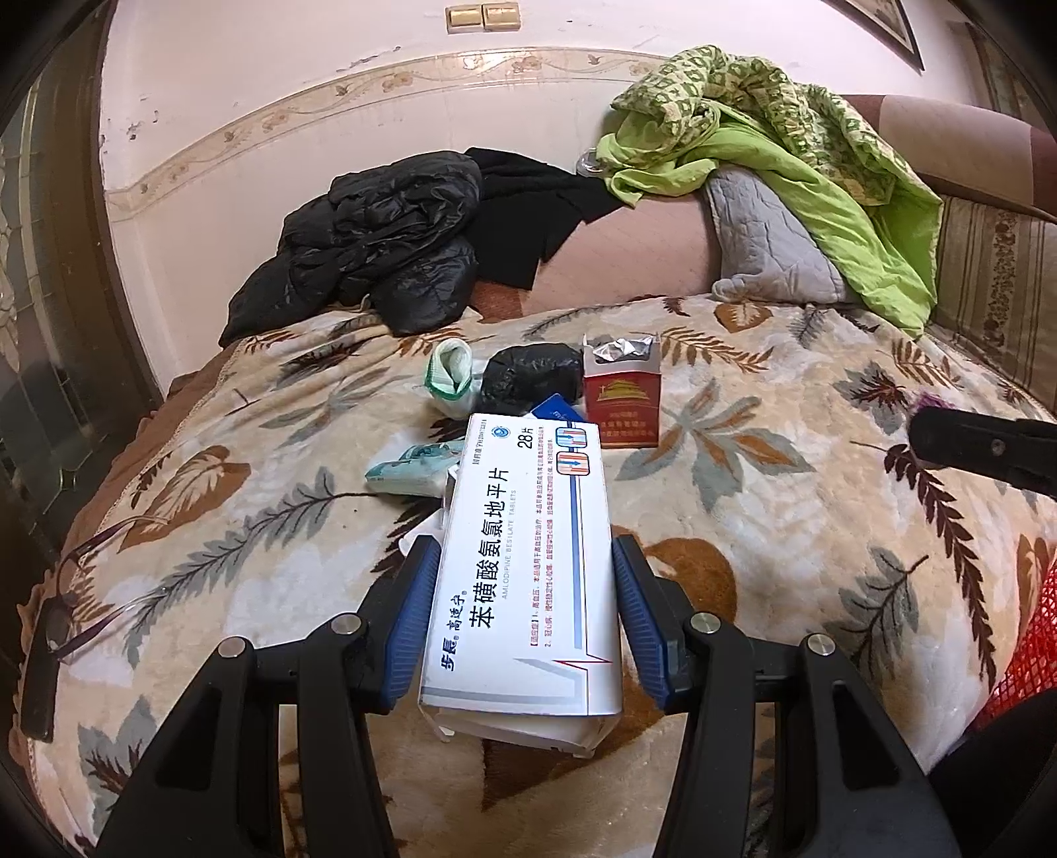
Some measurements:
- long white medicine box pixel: (529, 568)
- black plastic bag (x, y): (529, 377)
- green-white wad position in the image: (450, 373)
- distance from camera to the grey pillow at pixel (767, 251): 54.1 cm
